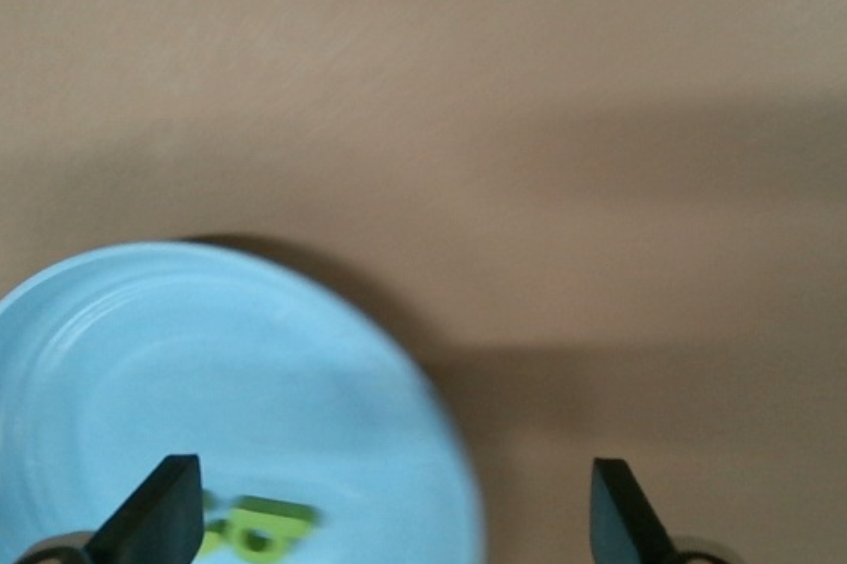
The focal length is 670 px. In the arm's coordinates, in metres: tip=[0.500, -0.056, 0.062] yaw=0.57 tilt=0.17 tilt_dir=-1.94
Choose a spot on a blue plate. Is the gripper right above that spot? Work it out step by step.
Blue plate: pixel (90, 391)
Spot straight below the gripper: (426, 409)
Offset right in the image ~ -0.134 m
Offset up in the image ~ -0.008 m (as if seen from straight overhead; perspective puts the point's pixel above the landing spot)
Image right, in the arm's axes = (cos(yaw), sin(yaw)) = (cos(0.57), sin(0.57)) = (0.842, 0.540)
Image up, in the arm's axes = (-sin(yaw), cos(yaw)) = (-0.540, 0.842)
Move = offset right * image right + offset up * image up = -0.134 * (0.842, 0.540) + (-0.008) * (-0.540, 0.842) = (-0.109, -0.079) m
Goal = tip + move = (0.500, -0.056) + (-0.109, -0.079) = (0.391, -0.135) m
Length of the move = sqrt((-0.109)**2 + (-0.079)**2) = 0.135 m
Lined up (within 0.02 m)? 0.135 >= 0.02, so no
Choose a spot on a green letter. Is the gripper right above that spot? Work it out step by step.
Green letter: pixel (266, 530)
Spot straight below the gripper: (426, 409)
Offset right in the image ~ -0.064 m
Offset up in the image ~ -0.059 m
Image right, in the arm's axes = (cos(yaw), sin(yaw)) = (cos(0.57), sin(0.57)) = (0.842, 0.540)
Image up, in the arm's axes = (-sin(yaw), cos(yaw)) = (-0.540, 0.842)
Move = offset right * image right + offset up * image up = -0.064 * (0.842, 0.540) + (-0.059) * (-0.540, 0.842) = (-0.022, -0.084) m
Goal = tip + move = (0.500, -0.056) + (-0.022, -0.084) = (0.478, -0.140) m
Length of the move = sqrt((-0.022)**2 + (-0.084)**2) = 0.087 m
Lined up (within 0.02 m)? 0.087 >= 0.02, so no
